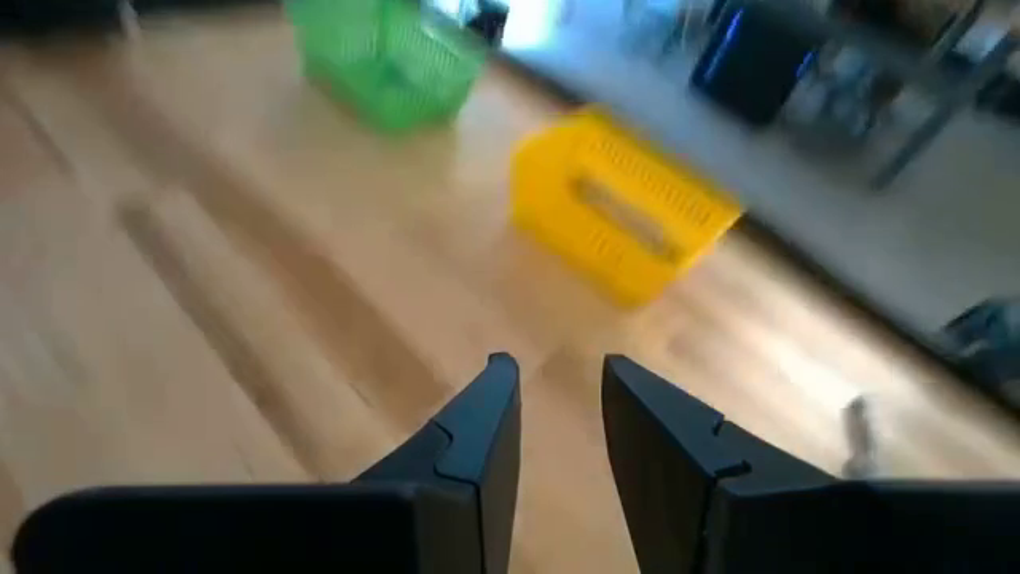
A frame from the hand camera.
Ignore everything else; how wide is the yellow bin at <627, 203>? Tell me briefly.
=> Close to 15 centimeters.
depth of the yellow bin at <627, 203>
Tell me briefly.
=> Maybe 44 centimeters.
